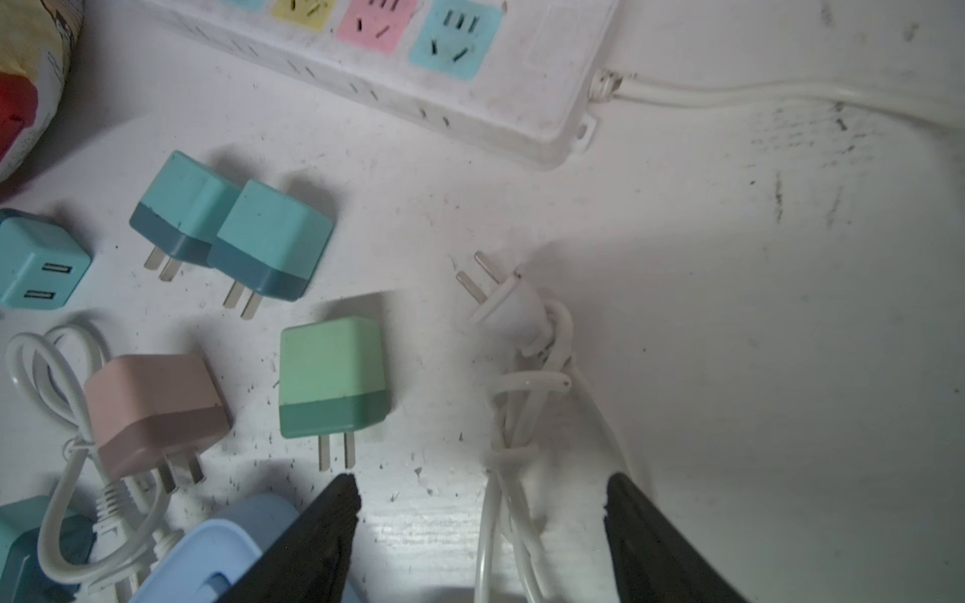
> Tracing a straight line with your finger from the green plug toward the power strip, do you move right or left?
Options: left | right
right
> If the camera wanted to lean toward the green plug, which way would it lean, right or left?
Options: left | right
left
